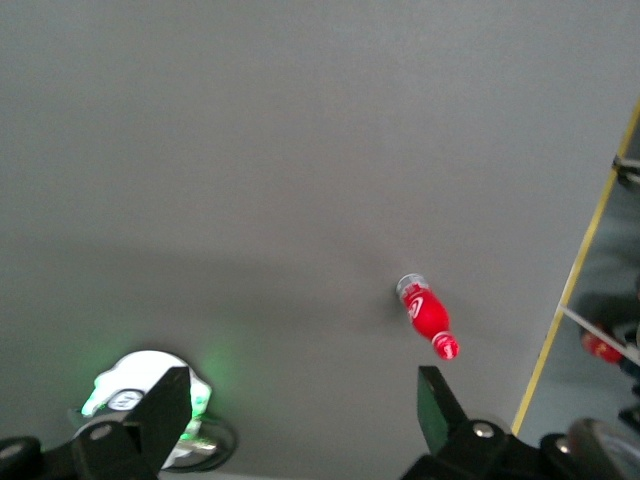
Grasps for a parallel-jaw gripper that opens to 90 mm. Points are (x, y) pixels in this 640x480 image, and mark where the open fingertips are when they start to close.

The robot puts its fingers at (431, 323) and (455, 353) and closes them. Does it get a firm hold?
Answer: Yes

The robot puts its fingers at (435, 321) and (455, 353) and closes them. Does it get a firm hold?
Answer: Yes

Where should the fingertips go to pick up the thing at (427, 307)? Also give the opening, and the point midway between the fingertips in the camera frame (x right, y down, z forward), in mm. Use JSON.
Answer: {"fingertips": [[417, 352], [467, 330]], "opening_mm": 65, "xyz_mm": [144, 123, 469]}

